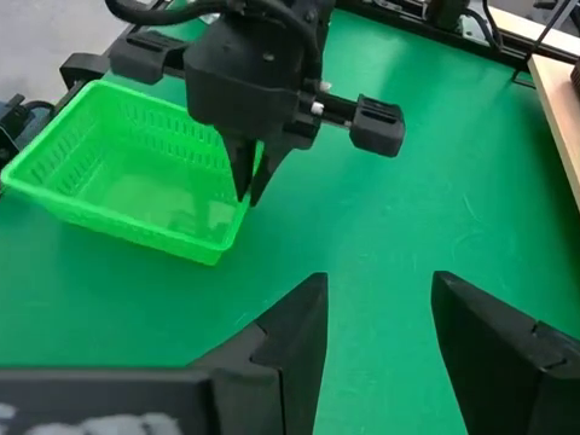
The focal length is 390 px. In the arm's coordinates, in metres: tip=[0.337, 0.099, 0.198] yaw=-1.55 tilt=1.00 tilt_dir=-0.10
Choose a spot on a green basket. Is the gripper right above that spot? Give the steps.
Green basket: at (122, 169)
Spot straight below the gripper: (301, 417)
Offset right in the image ≈ -0.170 m
Offset up in the image ≈ 0.187 m
Image right, in the arm's axes = (cos(yaw), sin(yaw)) = (cos(-1.55), sin(-1.55)) = (0.021, -1.000)
Image up, in the arm's axes = (-sin(yaw), cos(yaw)) = (1.000, 0.021)
Move = offset right · image right + offset up · image up = -0.170 · (0.021, -1.000) + 0.187 · (1.000, 0.021) = (0.183, 0.174) m
Target = tip + move = (0.337, 0.099) + (0.183, 0.174) = (0.520, 0.273) m
Length of the move = √(0.183² + 0.174²) = 0.253 m
Lined up (within 0.02 m)? 0.253 ≥ 0.02, so no
